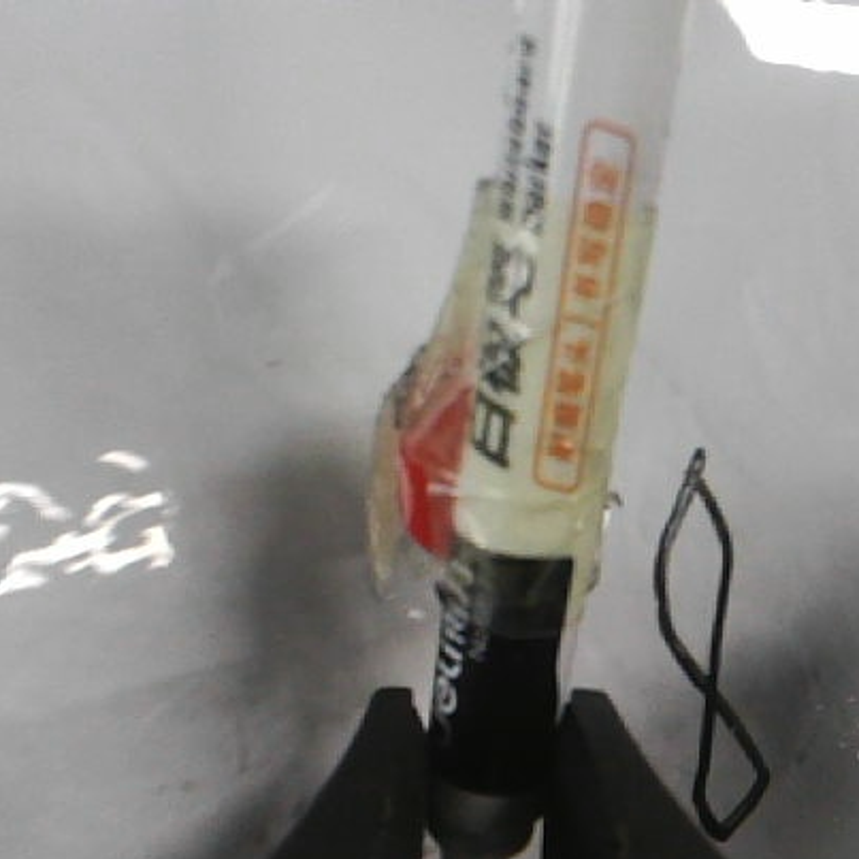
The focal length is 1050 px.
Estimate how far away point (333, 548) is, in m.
0.132
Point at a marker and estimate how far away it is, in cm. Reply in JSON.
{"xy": [525, 427], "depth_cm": 9.5}
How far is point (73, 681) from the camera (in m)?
0.114
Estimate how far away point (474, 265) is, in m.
0.098
